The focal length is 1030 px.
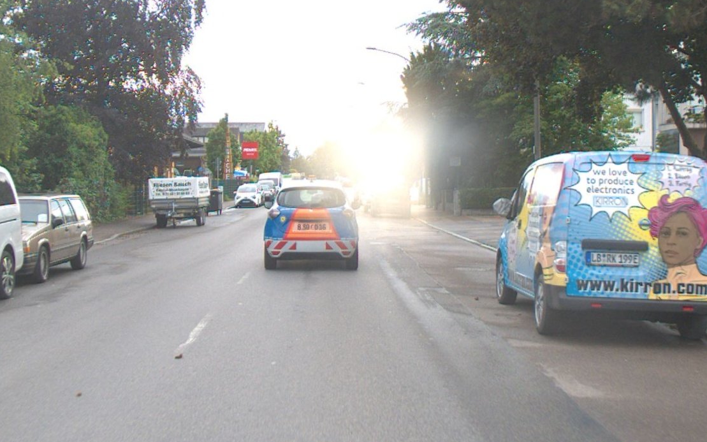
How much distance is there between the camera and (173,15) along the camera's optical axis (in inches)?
1785

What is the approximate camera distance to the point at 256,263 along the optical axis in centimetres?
1925

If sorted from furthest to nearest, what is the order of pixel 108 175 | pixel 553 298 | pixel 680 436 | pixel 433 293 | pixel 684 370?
1. pixel 108 175
2. pixel 433 293
3. pixel 553 298
4. pixel 684 370
5. pixel 680 436

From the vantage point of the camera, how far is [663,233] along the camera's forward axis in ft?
33.4

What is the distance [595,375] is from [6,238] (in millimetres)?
9261

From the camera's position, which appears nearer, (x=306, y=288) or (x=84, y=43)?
(x=306, y=288)

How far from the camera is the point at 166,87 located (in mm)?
45029

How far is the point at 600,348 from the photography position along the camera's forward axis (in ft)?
31.8

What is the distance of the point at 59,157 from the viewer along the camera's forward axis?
34.9 metres

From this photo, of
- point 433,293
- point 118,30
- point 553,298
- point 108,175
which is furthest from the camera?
point 118,30

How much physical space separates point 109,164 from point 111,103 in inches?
239

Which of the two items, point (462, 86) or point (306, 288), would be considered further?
point (462, 86)

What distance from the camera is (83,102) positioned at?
42898mm

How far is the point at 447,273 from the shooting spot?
56.4ft

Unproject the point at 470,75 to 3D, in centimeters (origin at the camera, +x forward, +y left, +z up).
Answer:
(4976, -567, 671)

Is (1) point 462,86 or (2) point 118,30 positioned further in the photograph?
(1) point 462,86

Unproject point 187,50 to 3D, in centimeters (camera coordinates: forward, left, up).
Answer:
(4697, 765, 745)

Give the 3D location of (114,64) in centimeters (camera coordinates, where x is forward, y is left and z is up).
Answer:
(4378, 1026, 639)

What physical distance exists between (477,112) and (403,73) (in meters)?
9.78

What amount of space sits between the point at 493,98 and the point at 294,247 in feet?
100

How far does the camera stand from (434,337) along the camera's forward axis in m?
10.1

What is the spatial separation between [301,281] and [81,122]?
24.5 meters

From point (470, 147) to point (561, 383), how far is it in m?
40.2
